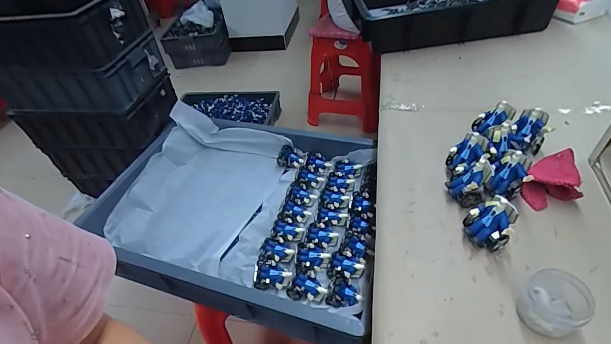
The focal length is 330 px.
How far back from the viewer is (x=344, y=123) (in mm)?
1848

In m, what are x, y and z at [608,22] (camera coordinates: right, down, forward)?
(0.753, -0.371, 0.838)

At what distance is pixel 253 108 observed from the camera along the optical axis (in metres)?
2.029

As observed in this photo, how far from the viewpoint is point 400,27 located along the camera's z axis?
784mm

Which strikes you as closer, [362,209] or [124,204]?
[362,209]

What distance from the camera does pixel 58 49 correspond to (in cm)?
118.6

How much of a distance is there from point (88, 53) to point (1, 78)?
0.498m

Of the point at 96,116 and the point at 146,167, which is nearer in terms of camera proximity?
the point at 146,167

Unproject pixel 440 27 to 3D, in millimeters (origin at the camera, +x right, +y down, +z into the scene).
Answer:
(316, -338, 785)

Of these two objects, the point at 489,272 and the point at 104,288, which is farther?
the point at 489,272

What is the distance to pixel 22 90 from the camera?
4.394 ft

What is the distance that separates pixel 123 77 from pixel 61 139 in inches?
17.28

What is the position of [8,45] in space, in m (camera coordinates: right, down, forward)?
(-1.119, -0.475, 1.249)

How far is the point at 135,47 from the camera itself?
1.372 m

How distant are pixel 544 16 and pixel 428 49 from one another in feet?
0.921

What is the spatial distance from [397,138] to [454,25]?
0.395 metres

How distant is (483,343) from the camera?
336mm

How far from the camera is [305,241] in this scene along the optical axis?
0.641m

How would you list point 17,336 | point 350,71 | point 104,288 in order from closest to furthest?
point 17,336
point 104,288
point 350,71

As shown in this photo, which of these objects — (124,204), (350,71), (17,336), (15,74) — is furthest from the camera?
(350,71)

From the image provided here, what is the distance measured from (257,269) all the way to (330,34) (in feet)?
4.397

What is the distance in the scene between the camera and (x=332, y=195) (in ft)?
2.369

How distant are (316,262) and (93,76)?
3.664 feet
